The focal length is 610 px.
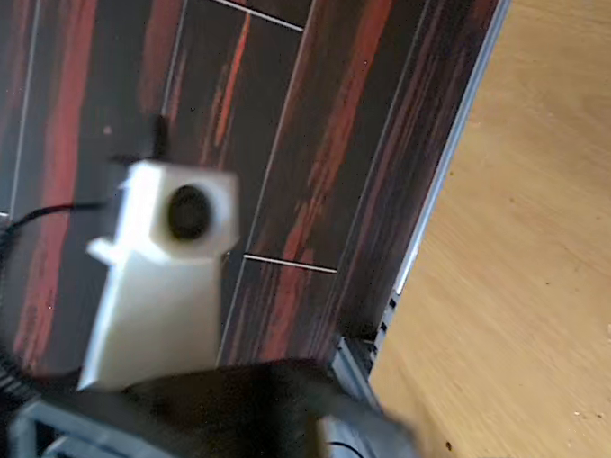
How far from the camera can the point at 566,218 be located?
1.425 feet

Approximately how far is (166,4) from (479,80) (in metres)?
0.29

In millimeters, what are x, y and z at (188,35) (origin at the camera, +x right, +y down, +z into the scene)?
(-103, -162, 567)

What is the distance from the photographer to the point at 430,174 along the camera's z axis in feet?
2.26

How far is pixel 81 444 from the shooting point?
15.2 centimetres

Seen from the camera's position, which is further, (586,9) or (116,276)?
(586,9)

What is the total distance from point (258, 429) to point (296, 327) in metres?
0.51

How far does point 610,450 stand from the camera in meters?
0.36

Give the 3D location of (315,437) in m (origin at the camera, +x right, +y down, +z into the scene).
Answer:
(0.004, 0.068, 0.207)

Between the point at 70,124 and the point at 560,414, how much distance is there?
1.545 feet

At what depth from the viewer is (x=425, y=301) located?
1.934 ft

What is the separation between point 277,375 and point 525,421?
0.955 ft

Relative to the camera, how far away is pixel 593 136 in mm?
426

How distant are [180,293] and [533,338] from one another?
1.058 ft

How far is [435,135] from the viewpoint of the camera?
674 millimetres

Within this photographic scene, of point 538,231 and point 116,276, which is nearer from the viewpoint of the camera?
point 116,276

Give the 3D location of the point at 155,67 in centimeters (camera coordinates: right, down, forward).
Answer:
(-13.4, -13.5, 57.0)

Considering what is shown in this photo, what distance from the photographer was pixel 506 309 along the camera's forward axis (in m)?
0.48

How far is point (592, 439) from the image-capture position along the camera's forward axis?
0.38 meters
